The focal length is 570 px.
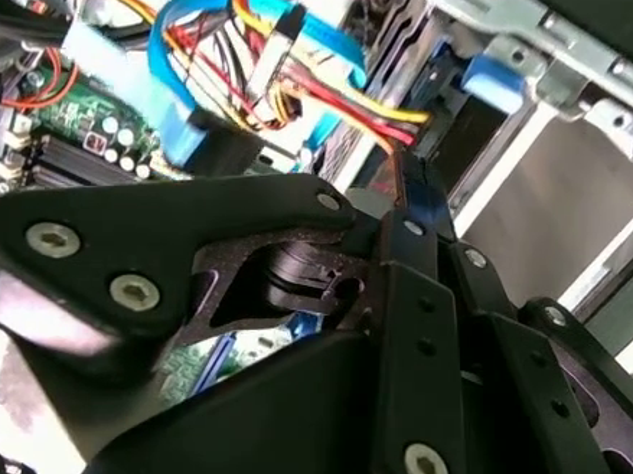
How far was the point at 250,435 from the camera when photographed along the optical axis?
2.68 inches

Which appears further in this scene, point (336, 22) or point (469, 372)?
point (336, 22)

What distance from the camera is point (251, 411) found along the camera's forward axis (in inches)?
2.80

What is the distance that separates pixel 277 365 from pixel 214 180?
0.038m

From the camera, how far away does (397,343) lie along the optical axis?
3.20 inches

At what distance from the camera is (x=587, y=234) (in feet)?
0.685

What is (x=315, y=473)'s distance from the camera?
67 mm

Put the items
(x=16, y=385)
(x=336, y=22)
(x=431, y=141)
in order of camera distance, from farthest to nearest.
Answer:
1. (x=336, y=22)
2. (x=431, y=141)
3. (x=16, y=385)

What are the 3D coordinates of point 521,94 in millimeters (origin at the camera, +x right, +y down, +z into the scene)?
(55, -38, 149)

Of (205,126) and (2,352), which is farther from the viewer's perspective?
(205,126)

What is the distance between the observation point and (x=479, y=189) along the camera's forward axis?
17.3 cm

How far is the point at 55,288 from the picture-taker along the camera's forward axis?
0.225 ft

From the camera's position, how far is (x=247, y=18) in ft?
0.496

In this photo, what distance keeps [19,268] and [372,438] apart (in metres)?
0.045

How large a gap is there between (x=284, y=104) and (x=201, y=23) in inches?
1.93

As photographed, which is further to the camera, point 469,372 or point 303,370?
point 469,372

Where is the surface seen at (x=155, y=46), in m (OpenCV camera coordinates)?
(-0.037, -0.044, 0.134)

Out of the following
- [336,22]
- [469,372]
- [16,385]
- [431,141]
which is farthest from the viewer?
[336,22]

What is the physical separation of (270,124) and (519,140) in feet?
0.434

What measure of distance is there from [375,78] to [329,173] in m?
0.040

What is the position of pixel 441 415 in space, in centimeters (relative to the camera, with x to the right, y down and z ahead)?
(1.6, 2.3, 7.3)

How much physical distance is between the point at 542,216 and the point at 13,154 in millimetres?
269

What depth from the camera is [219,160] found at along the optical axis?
0.118m
